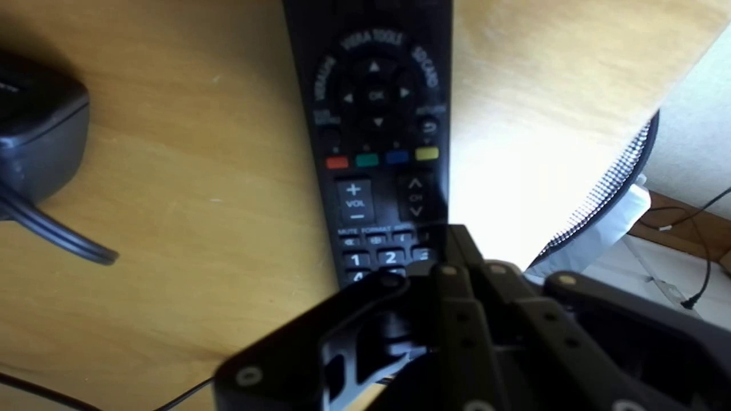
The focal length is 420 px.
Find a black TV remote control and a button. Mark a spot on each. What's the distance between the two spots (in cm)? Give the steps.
Black TV remote control: pixel (372, 44), depth ≈ 12.9 cm
Button: pixel (354, 189), depth ≈ 15.9 cm
Offset in the image plane ≈ 4.4 cm
Depth offset = 15.9 − 12.9 = 3.0 cm
Distance = √(offset in the image plane² + depth offset²) = √(4.4² + 3.0²) = 5.3 cm
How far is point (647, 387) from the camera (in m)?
0.076
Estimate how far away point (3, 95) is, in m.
0.133
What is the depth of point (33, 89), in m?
0.139
